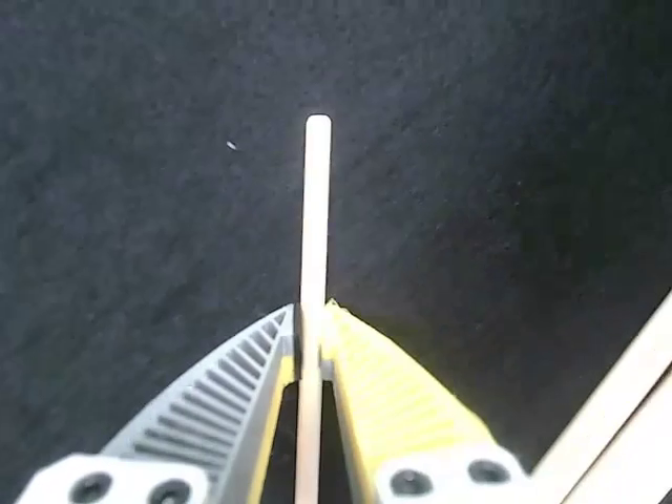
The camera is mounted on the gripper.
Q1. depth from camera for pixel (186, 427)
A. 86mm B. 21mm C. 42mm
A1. A

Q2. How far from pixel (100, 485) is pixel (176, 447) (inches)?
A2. 0.5in.

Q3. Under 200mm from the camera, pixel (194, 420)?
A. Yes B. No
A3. A

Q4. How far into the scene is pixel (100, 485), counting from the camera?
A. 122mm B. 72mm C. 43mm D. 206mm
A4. B

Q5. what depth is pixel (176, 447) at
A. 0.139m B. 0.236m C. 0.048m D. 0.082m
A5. D

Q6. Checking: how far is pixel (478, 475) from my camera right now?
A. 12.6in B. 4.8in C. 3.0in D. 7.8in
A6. C

